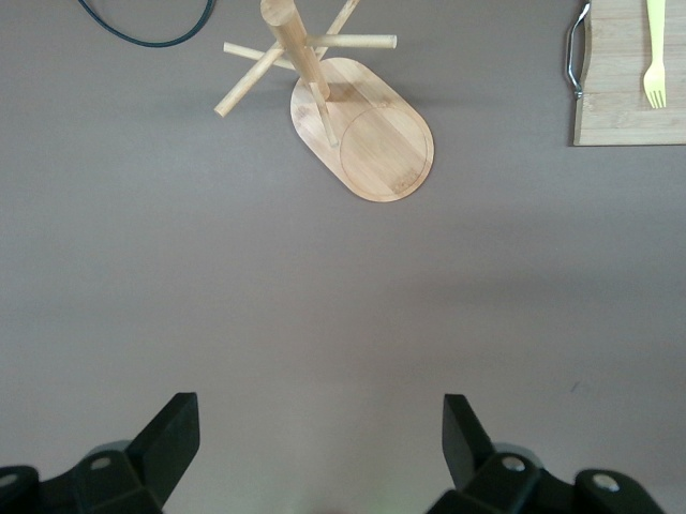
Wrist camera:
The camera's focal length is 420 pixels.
Query: Which of the rack at (364, 133) and the spot at (85, 357) is at the greater distance from the camera?
(A) the spot at (85, 357)
(B) the rack at (364, 133)
Result: A
Query: Let me know the depth of the spot at (521, 429).
(A) 16.5 cm
(B) 64.8 cm
(C) 32.7 cm
Result: B
Query: How far does the spot at (429, 377) lie from the point of view of this shot?
(A) 39.6 cm
(B) 63.8 cm
Result: B
Query: The spot at (384, 33) and the spot at (486, 411): which of them is farther from the lens?
(A) the spot at (384, 33)
(B) the spot at (486, 411)
Result: B
Query: How much distance separates the camera from the spot at (226, 160)?
(A) 33.7 cm
(B) 59.1 cm
Result: B
Query: What's the distance to the spot at (86, 66) from the camera position?
(A) 57.6 cm
(B) 28.7 cm
(C) 14.3 cm
Result: A
Query: how far between the rack at (364, 133) and the spot at (226, 160)
(A) 9.4 cm
(B) 20.0 cm
Result: B
